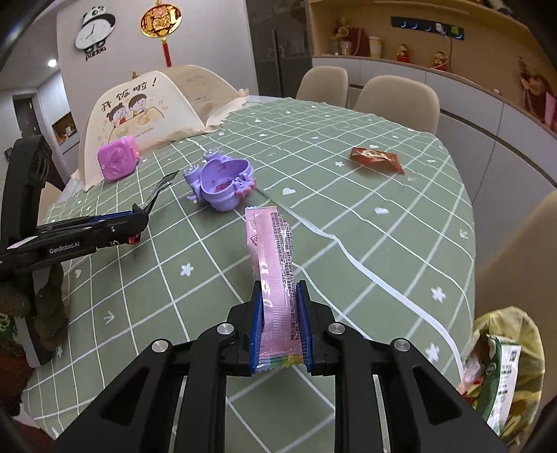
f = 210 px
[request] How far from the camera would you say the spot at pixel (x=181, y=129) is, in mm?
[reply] approximately 443 mm
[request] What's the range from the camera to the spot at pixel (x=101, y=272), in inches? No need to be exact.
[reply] approximately 7 in
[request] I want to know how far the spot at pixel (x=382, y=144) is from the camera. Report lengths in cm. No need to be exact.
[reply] approximately 33 cm
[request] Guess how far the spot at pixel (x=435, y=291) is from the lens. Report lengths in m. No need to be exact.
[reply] approximately 0.14 m
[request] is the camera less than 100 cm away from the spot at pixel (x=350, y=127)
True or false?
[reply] true
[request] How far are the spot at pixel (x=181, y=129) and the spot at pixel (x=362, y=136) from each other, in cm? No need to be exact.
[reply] approximately 41 cm
